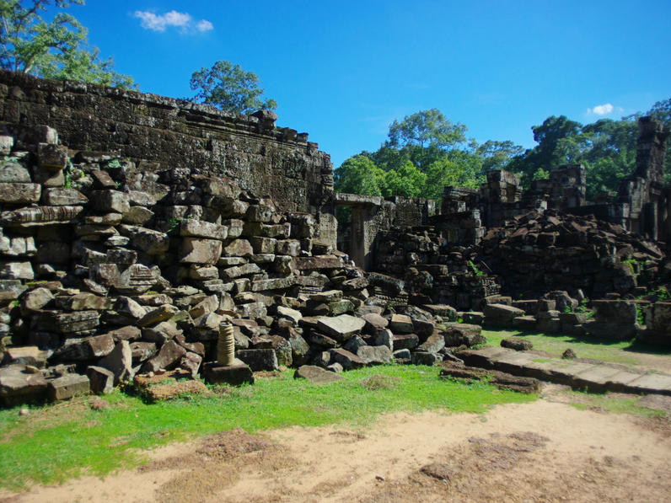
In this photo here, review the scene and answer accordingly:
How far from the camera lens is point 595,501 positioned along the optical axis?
3179mm

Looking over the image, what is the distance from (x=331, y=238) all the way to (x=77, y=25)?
2037 cm

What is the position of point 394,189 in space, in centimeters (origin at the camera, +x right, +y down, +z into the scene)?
(368, -389, 2840)

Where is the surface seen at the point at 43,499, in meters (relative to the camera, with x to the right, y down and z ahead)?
(-1.92, 1.63, 2.90)

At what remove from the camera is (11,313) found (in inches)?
200

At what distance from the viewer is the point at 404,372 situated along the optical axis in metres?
6.34

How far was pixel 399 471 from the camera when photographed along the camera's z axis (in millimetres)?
3518

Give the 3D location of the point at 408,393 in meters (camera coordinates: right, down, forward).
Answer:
(0.86, 1.69, 5.42)

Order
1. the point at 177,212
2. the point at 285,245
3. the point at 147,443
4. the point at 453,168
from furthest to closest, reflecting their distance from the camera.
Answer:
the point at 453,168 > the point at 285,245 > the point at 177,212 > the point at 147,443

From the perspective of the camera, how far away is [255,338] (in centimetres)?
616

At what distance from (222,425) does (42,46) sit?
2453 cm

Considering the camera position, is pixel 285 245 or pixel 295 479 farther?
pixel 285 245

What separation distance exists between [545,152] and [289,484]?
49723mm

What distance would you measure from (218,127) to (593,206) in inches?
629

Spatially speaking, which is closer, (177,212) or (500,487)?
(500,487)

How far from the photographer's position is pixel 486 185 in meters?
20.3

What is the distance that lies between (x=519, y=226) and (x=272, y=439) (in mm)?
15625

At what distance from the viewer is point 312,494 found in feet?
10.3

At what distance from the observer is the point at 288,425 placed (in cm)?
431

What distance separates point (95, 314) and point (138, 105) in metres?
4.28

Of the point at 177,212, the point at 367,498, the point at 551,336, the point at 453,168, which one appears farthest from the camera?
the point at 453,168

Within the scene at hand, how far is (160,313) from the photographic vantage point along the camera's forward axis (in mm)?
5564

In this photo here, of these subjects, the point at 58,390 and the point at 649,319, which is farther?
the point at 649,319
